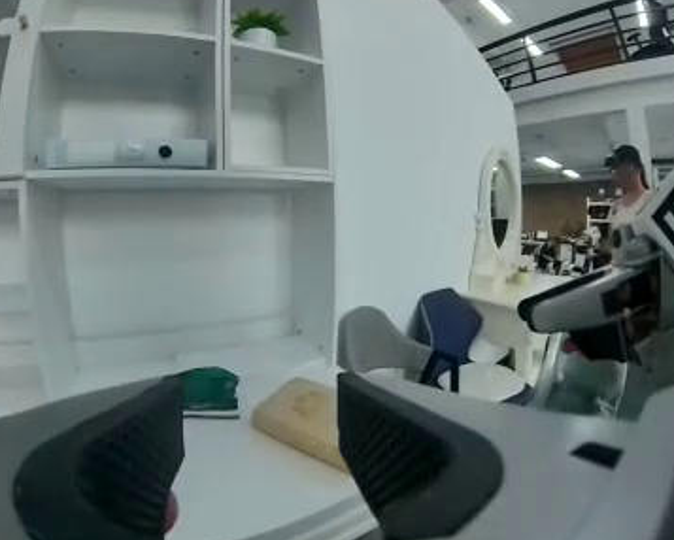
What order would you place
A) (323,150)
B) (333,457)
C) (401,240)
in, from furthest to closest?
1. (401,240)
2. (323,150)
3. (333,457)

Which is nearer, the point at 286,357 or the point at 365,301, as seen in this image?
the point at 286,357

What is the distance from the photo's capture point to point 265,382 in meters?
0.693

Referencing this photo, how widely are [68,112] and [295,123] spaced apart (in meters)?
0.670

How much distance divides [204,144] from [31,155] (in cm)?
36.7

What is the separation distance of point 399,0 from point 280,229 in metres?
1.401

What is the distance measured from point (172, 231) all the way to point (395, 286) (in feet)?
3.133

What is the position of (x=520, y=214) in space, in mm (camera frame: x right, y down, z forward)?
(1395, -380, 2056)

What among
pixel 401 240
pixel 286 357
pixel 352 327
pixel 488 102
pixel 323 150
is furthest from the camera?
pixel 488 102

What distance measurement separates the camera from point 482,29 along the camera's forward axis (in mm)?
4081

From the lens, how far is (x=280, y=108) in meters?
0.844

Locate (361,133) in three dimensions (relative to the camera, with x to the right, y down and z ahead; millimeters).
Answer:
(115, -537, 1069)

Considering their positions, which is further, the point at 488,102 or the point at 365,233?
the point at 488,102

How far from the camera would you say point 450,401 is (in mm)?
78

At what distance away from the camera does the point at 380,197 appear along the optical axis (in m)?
1.173

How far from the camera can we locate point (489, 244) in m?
1.734

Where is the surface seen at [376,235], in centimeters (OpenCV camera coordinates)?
(16.5, -14.1, 118.8)

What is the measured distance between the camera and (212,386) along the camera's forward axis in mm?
540

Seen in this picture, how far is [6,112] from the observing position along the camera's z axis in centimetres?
24.4

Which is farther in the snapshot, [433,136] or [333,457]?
[433,136]

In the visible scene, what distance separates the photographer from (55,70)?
0.355 meters

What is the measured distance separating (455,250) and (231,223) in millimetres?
1243

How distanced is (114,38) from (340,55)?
2.812 ft
